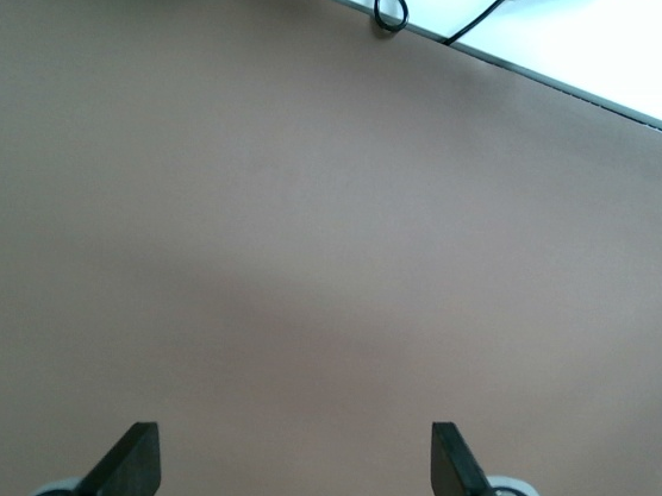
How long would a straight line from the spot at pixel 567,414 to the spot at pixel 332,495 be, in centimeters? They're about 29.4 centimeters apart.
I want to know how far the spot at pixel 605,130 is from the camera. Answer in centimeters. About 52.7 centimeters.
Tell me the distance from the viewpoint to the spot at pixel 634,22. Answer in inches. The camera is 20.7 inches from the spot at pixel 634,22.
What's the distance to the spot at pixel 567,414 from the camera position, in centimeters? Close to 54.3 centimeters.
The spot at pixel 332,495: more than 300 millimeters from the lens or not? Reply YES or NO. YES
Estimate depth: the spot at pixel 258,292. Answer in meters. The depth is 0.522 meters.
